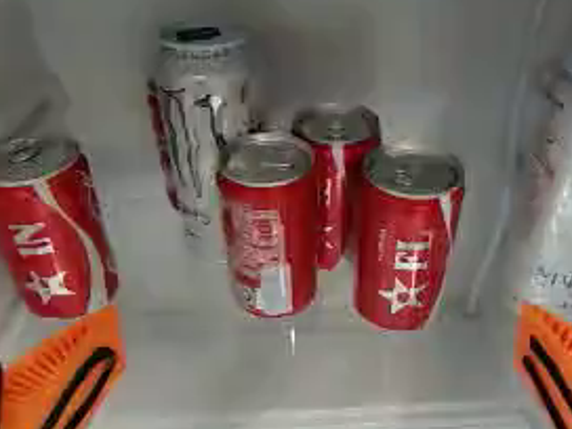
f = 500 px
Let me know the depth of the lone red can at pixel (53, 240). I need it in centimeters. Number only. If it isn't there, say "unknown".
28.6
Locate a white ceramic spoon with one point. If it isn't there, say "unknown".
unknown
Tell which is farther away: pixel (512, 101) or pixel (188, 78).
pixel (512, 101)
